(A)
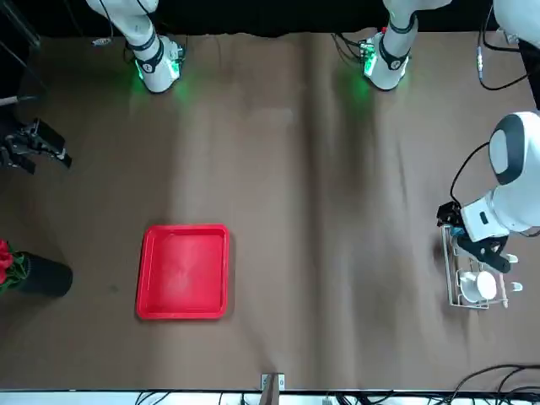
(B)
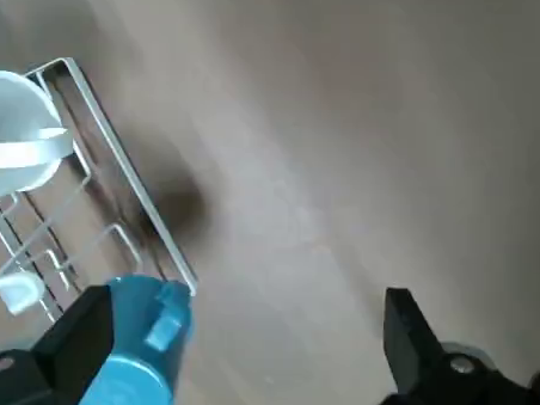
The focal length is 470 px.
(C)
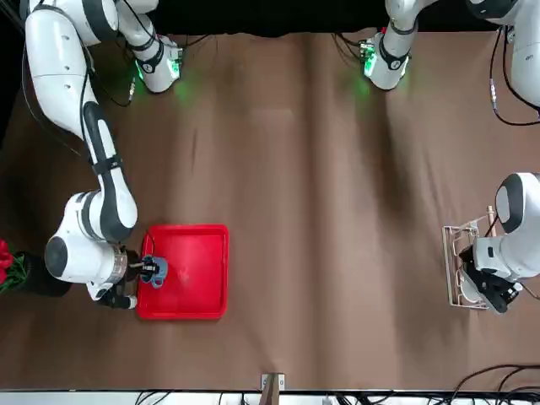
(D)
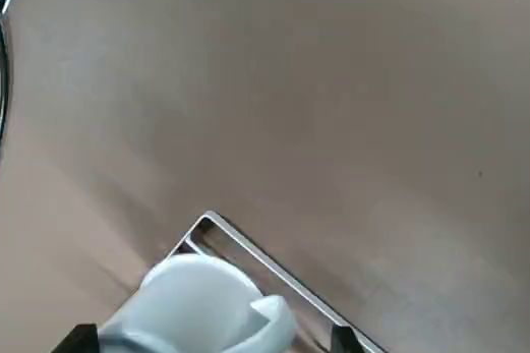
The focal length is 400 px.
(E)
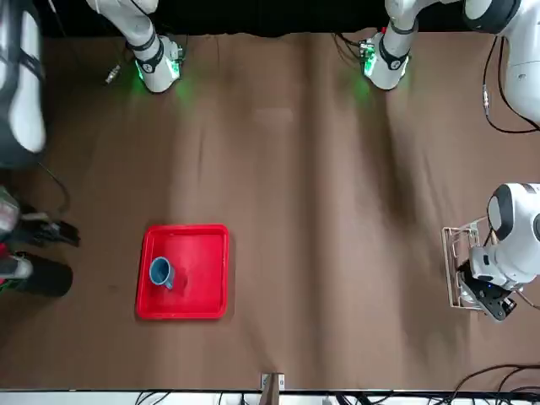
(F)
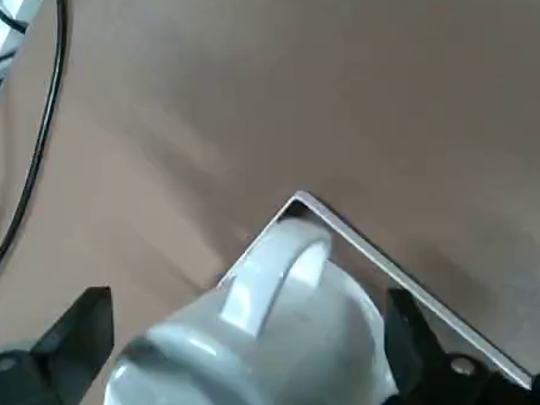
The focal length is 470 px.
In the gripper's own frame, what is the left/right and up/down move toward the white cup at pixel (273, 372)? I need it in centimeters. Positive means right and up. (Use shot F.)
(0.8, -1.5)
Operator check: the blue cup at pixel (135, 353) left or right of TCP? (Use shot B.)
left
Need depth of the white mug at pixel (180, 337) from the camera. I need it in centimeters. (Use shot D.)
14.6
